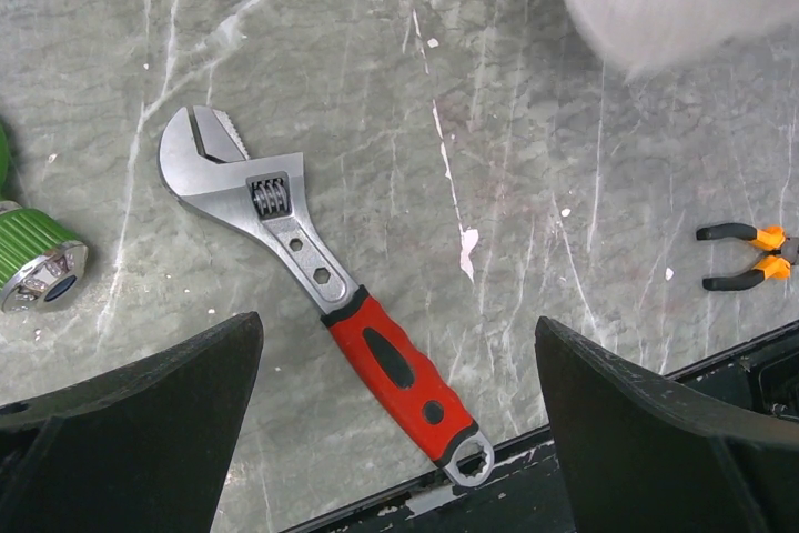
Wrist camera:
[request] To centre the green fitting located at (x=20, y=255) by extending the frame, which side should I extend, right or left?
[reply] left
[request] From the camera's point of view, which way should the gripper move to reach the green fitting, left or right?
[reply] left
